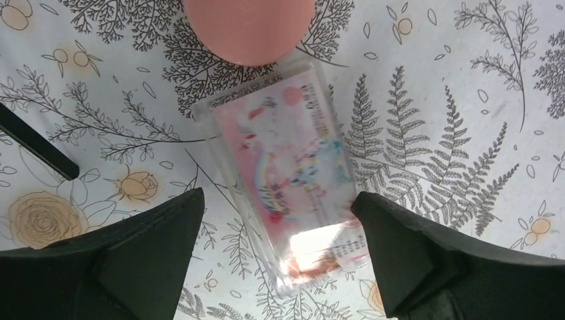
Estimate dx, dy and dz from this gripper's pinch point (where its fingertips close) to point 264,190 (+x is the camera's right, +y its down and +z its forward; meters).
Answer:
(-0.008, -0.004, 0.005)

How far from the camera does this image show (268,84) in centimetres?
14.4

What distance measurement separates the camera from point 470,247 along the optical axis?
0.077m

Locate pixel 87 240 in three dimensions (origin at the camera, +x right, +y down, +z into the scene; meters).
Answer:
(-0.057, 0.023, 0.083)

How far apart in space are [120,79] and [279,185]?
94 millimetres

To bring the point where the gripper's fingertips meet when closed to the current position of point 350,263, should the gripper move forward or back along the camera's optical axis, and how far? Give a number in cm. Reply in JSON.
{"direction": "forward", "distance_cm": 2.6}

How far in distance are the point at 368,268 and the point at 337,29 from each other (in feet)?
0.463

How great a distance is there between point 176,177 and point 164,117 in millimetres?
32

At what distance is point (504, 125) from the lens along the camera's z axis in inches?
6.29

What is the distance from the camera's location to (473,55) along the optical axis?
0.483 feet

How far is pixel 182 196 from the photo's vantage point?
0.131 meters

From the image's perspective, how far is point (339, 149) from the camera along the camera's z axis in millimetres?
153

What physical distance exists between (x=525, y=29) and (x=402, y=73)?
6.6 centimetres

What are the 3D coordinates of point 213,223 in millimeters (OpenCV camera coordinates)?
(-40, 34, 164)

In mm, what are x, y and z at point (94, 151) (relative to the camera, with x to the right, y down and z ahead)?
(-98, -6, 147)

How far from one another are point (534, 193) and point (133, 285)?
0.219m

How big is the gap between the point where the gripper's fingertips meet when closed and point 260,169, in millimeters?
18

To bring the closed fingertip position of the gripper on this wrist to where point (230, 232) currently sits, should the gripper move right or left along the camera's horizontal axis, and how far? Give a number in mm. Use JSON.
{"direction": "left", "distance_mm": 29}

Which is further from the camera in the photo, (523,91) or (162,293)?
(523,91)

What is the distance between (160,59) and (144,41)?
0.010 m

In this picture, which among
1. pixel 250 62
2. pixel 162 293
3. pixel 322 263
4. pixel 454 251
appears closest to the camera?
pixel 454 251

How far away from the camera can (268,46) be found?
12.3 centimetres

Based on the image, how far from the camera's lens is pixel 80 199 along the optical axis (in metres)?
0.154

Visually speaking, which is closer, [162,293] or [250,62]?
[162,293]

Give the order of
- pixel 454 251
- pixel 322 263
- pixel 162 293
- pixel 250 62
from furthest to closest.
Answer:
pixel 322 263
pixel 250 62
pixel 162 293
pixel 454 251

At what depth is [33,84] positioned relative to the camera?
0.136 meters

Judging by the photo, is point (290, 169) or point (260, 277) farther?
point (260, 277)
